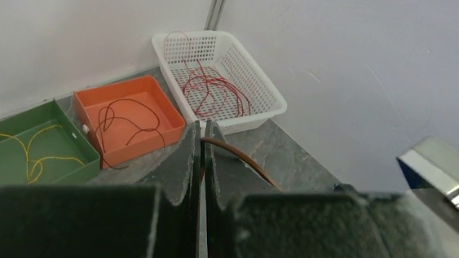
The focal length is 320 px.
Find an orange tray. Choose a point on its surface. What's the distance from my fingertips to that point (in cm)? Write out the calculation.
Where the fingertips would meet: pixel (203, 129), depth ≈ 14.9 cm
Orange tray: pixel (143, 89), depth ≈ 84.0 cm
Forward = object depth - fingertip depth = 84.0 - 14.9 = 69.1 cm
Right of the fingertips ≈ -16.5 cm
Down from the fingertips ≈ -1.7 cm
Total distance = sqrt(forward^2 + right^2 + down^2) = sqrt(69.1^2 + (-16.5)^2 + (-1.7)^2) = 71.1 cm
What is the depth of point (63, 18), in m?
0.67
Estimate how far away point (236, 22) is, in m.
0.95
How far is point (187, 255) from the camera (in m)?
0.06
